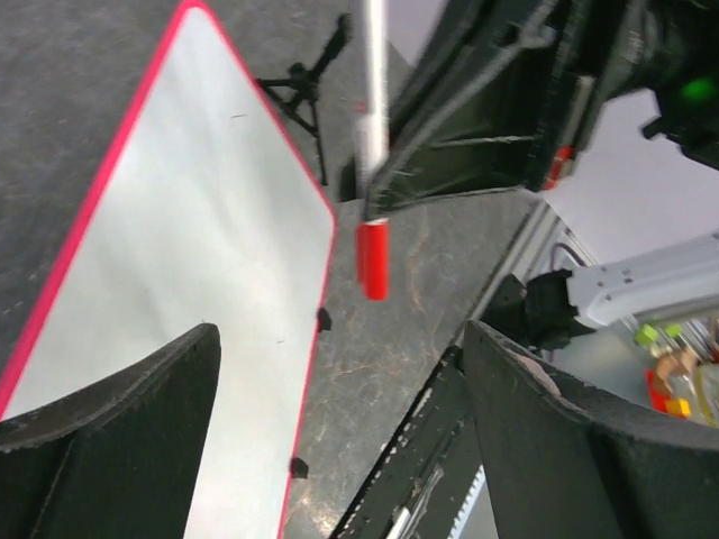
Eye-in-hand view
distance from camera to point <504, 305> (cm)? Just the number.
70.5

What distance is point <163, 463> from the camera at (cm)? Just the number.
10.1

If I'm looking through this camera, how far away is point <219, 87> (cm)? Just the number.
36.6

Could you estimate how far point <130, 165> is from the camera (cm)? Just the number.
27.9

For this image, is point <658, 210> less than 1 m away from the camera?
yes

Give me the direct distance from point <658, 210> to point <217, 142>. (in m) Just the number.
0.720

